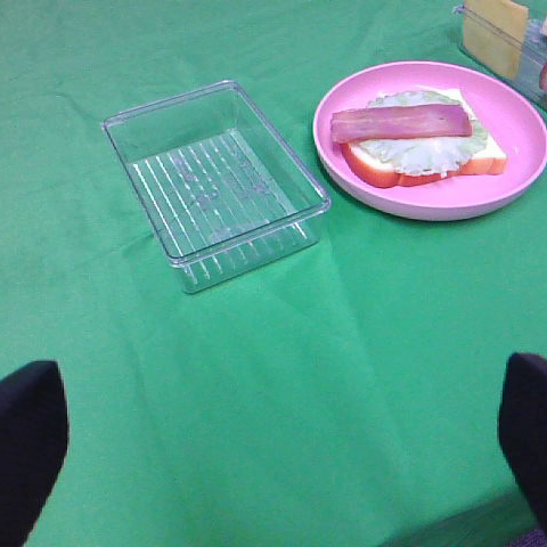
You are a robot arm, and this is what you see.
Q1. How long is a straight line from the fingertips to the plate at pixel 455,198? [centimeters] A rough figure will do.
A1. ~41 centimeters

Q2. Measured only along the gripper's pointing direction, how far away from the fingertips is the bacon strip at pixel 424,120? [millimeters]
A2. ~422 millimeters

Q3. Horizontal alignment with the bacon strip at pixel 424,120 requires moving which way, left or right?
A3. Right

